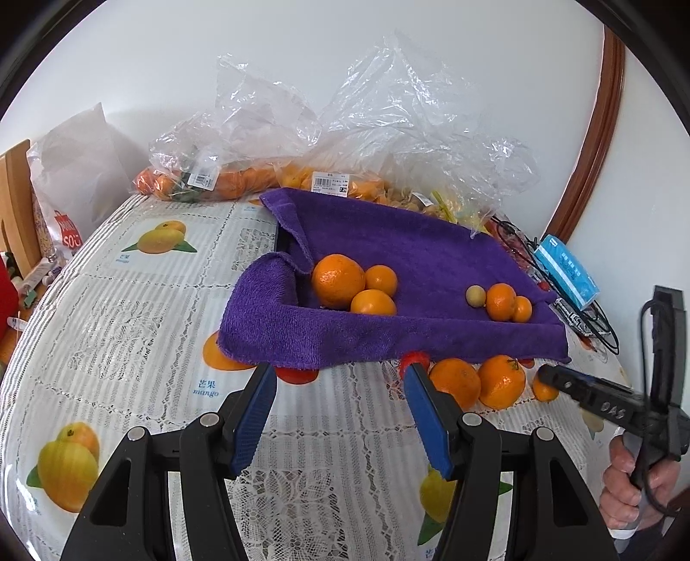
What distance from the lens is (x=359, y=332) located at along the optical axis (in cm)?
17.2

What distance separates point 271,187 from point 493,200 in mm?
325

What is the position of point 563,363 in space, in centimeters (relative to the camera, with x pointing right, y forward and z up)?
(29.0, 24.8, -8.4)

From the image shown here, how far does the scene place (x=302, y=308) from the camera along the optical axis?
16.1cm

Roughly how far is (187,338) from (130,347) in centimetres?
4.7

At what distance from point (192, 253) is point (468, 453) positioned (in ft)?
0.868

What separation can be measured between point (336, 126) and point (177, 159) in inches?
7.78

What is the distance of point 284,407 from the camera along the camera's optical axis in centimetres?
15.1

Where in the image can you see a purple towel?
(388, 250)

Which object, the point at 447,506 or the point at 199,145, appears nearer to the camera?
the point at 447,506

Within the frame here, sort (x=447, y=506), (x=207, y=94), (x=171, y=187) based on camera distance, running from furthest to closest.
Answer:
1. (x=207, y=94)
2. (x=171, y=187)
3. (x=447, y=506)

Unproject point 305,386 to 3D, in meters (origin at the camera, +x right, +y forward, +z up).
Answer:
(-0.023, 0.166, -0.057)

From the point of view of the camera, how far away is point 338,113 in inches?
10.04

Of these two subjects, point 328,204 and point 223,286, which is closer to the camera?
point 223,286

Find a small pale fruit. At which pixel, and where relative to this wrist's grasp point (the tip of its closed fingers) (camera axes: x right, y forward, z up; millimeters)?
(474, 297), offset (146, 133, 37)

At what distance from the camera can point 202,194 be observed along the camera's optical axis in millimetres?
292

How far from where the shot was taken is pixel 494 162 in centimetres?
23.2

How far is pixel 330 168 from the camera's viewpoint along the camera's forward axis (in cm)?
35.6

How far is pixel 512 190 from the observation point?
0.313m
